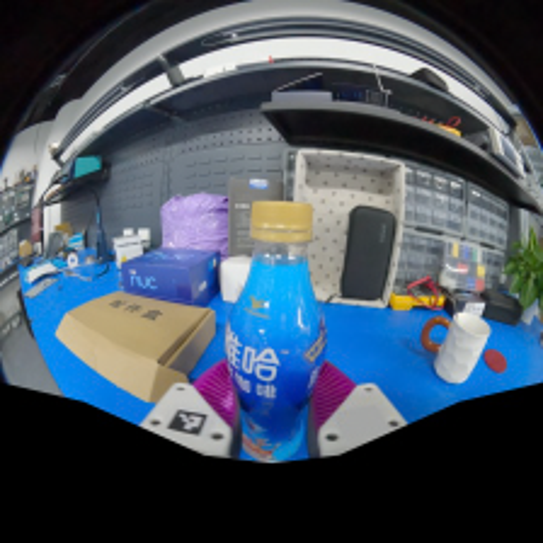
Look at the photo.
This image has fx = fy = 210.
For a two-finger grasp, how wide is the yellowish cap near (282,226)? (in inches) About 0.6 in
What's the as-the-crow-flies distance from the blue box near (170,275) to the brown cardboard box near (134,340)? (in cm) About 18.5 cm
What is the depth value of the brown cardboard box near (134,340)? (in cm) About 21.1 cm
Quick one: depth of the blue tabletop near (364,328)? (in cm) About 38.1 cm
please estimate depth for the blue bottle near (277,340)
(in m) About 0.084 m
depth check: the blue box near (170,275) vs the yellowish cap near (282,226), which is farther The blue box
